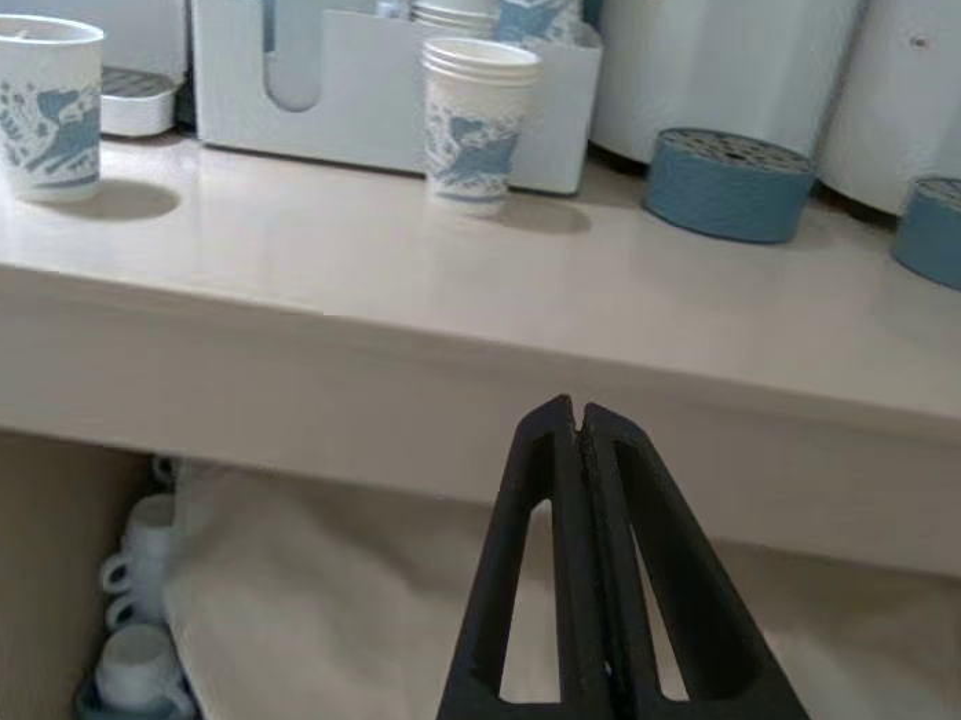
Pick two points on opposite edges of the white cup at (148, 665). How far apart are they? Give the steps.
Real span ~ 7.6 cm
Edges: (142, 714), (153, 625)
Span in pixels = sqrt((153 - 142)**2 + (714 - 625)**2) = 90 px
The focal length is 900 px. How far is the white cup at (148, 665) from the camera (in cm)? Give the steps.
Depth = focal length * real span / span in pixels = 900 * 7.6 / 90 = 76.0 cm
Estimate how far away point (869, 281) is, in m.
0.613
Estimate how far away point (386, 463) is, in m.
0.499
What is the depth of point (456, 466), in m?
0.496
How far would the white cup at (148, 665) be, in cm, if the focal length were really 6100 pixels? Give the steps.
Depth = focal length * real span / span in pixels = 6100 * 7.6 / 90 = 515.1 cm
